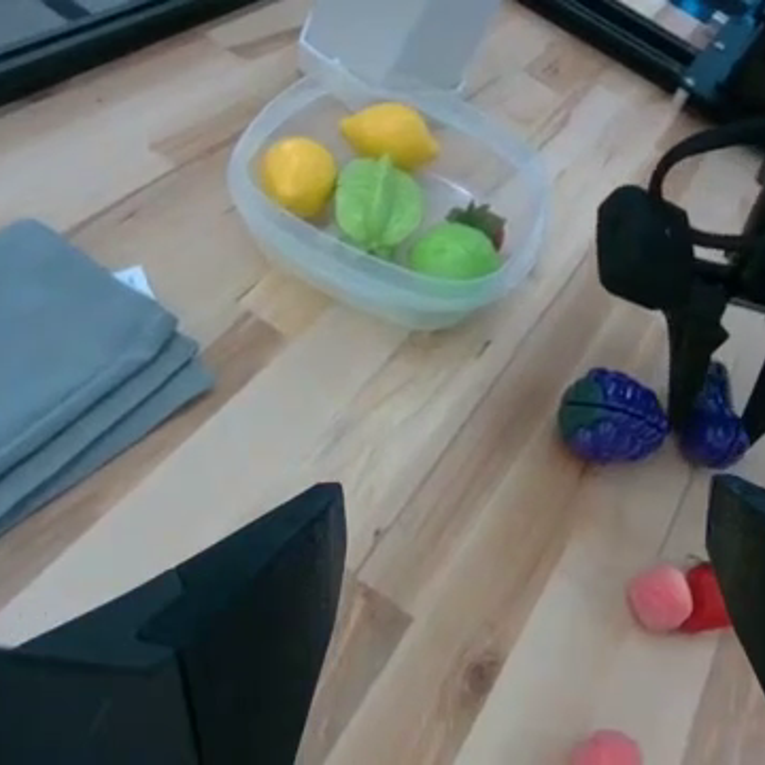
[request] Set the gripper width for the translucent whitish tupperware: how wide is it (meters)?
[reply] 0.175 metres
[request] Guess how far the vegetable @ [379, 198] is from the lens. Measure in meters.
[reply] 0.376 metres
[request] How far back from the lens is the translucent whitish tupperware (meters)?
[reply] 0.349 metres
